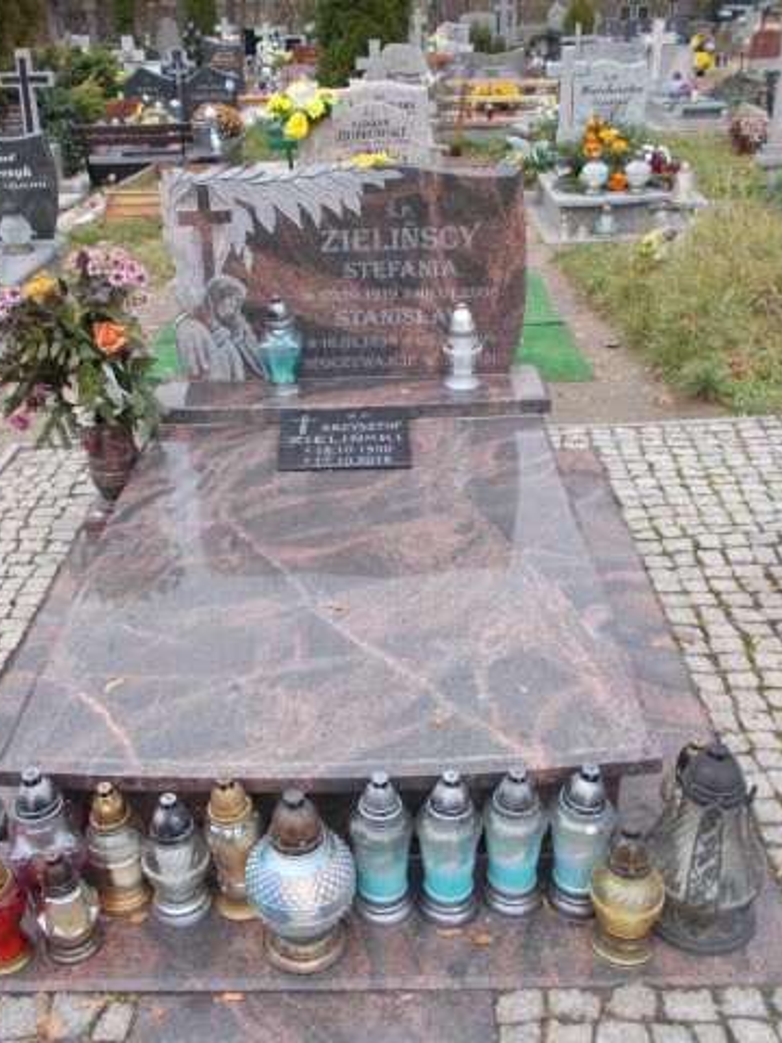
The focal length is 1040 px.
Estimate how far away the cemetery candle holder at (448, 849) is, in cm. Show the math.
Edges: (448, 770), (448, 928)
True size ≈ 28.1 cm
Size in the image = 928 - 770 = 158 px
Distance = focal length · true size / size in the image = 1040 · 28.1 / 158 = 185.0 cm
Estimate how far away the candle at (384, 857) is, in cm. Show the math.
Edges: (380, 771), (380, 925)
True size ≈ 27.1 cm
Size in the image = 925 - 771 = 154 px
Distance = focal length · true size / size in the image = 1040 · 27.1 / 154 = 183.0 cm
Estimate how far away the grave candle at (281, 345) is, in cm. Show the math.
Edges: (281, 298), (281, 394)
True size ≈ 29.0 cm
Size in the image = 394 - 298 = 96 px
Distance = focal length · true size / size in the image = 1040 · 29.0 / 96 = 314.2 cm
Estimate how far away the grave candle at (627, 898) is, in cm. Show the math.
Edges: (627, 830), (627, 967)
True size ≈ 23.2 cm
Size in the image = 967 - 830 = 137 px
Distance = focal length · true size / size in the image = 1040 · 23.2 / 137 = 176.1 cm
